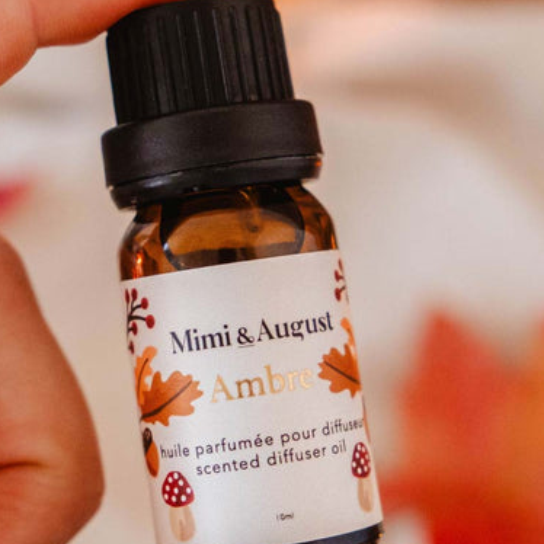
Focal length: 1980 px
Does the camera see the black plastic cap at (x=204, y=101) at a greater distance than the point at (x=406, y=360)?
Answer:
No
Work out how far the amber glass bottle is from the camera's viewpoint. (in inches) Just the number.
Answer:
9.2
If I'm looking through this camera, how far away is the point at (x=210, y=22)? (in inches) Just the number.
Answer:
9.8
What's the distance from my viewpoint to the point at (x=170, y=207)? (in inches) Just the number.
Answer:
9.7
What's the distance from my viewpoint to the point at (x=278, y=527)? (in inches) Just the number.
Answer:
9.2
